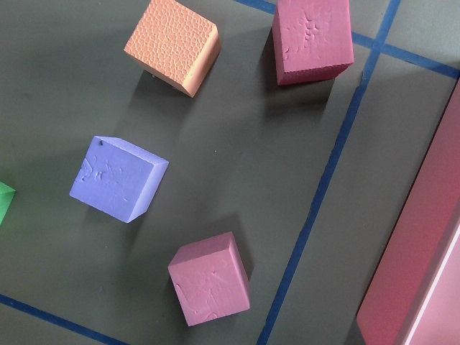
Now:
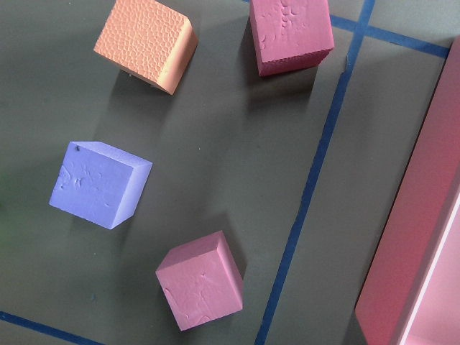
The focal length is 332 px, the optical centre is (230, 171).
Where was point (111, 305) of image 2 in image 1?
[118, 298]
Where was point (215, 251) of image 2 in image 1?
[226, 250]
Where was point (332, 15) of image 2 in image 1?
[352, 32]
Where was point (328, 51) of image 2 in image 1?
[347, 65]
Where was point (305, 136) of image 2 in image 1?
[318, 145]
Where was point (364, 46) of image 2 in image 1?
[379, 62]
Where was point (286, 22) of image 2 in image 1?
[309, 36]
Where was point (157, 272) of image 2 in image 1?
[170, 267]
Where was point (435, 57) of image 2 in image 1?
[446, 78]
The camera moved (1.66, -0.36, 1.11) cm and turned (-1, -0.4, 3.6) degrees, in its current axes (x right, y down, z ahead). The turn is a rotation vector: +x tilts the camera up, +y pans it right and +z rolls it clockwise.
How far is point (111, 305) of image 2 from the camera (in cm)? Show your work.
Same point in image 1: (118, 298)
Lens distortion: small
Corrected for the turn = (118, 298) rotated by (1, 0.4, -3.6) degrees = (129, 298)
Parallax in x = 129 - 111 = 18 px
Pixels from centre = 129 - 230 = -101 px
Depth = (focal length * move right - pixels from centre * move ahead) / parallax = (332 * 1.66 - (-101) * 1.11) / 18 = (551.12 - (-112.11)) / 18 = 663.23 / 18 = 36.8 cm
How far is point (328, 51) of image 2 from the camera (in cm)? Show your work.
Same point in image 1: (347, 65)
Lens distortion: small
Corrected for the turn = (347, 65) rotated by (1, 0.4, -3.6) degrees = (343, 51)
Parallax in x = 343 - 328 = 15 px
Pixels from centre = 343 - 230 = 113 px
Depth = (focal length * move right - pixels from centre * move ahead) / parallax = (332 * 1.66 - 113 * 1.11) / 15 = (551.12 - 125.43) / 15 = 425.69 / 15 = 28.4 cm
